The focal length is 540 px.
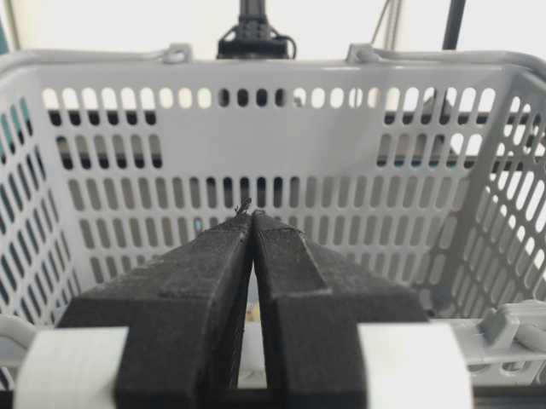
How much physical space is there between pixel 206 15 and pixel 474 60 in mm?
747

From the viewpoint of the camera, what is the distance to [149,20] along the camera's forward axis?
1.050m

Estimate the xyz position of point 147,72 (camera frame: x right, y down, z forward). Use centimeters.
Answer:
(-8.4, -9.3, 39.2)

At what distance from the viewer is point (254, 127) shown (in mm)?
426

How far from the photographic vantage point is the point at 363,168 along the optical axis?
1.491 ft

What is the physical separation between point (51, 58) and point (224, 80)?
124 mm

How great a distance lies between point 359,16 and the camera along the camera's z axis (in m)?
1.058

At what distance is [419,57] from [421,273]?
0.241 m

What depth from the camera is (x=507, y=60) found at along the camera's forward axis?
400 mm

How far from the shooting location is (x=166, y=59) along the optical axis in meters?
0.390

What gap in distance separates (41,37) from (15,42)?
0.052m

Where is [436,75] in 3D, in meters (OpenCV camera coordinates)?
(0.127, -0.092, 0.397)

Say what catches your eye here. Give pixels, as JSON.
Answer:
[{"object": "slotted basket wall", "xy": [358, 170]}]

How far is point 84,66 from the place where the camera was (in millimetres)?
386

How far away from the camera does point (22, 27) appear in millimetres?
1056
